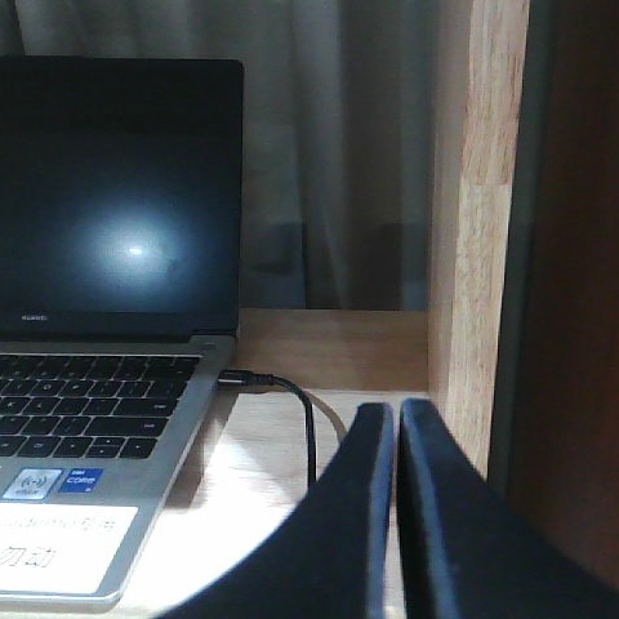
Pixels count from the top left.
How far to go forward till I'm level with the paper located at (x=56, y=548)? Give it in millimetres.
145 mm along the approach axis.
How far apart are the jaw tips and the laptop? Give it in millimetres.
Estimated at 450 mm.
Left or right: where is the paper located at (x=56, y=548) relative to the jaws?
Confirmed: left.
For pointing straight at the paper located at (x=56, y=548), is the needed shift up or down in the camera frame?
Shift down, then it points at the paper located at (x=56, y=548).
